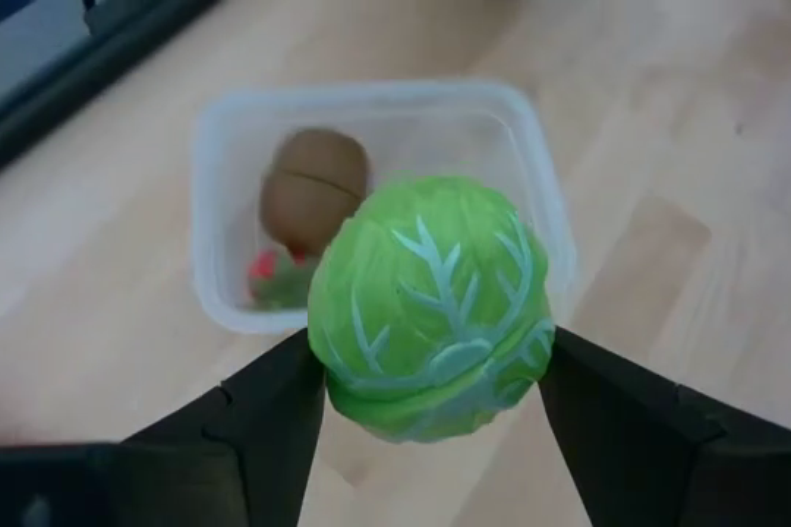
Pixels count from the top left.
<question>Does reaching the brown toy kiwi at (x=317, y=176) with the camera take a longer move than reaching the round green veined ball at (x=434, y=330)?
A) no B) yes</question>
<answer>B</answer>
<question>Scanning the photo from top to bottom, do you reach the round green veined ball at (x=434, y=330) after the brown toy kiwi at (x=317, y=176)?
A) yes B) no</question>
<answer>A</answer>
